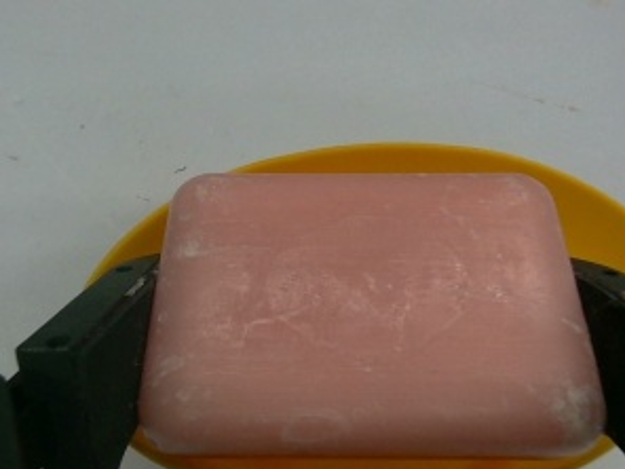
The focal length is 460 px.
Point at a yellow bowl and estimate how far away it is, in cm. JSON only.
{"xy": [613, 239], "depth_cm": 10.4}
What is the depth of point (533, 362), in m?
0.064
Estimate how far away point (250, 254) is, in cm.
7.1
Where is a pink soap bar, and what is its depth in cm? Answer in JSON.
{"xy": [370, 332], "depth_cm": 6.5}
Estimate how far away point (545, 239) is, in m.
0.072
